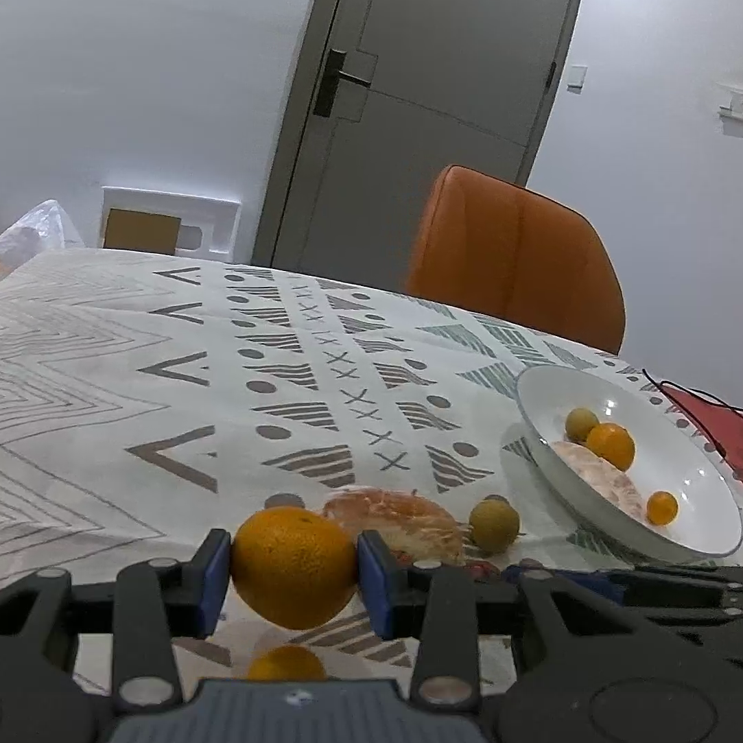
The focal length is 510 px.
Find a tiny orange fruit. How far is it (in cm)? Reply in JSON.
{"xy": [609, 440], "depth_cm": 30.7}
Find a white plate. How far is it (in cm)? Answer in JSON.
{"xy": [670, 462], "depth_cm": 33.9}
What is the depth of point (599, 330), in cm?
79.7
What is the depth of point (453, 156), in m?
1.521
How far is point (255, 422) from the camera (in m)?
0.276
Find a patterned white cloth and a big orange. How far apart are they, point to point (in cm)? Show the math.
Patterned white cloth: at (117, 406), depth: about 26.1 cm
Big orange: at (293, 561), depth: about 12.6 cm
Offset across the image: about 10.4 cm
Depth offset = 26.1 - 12.6 = 13.5 cm
Distance = sqrt(offset across the image^2 + depth offset^2) = sqrt(10.4^2 + 13.5^2) = 17.0 cm
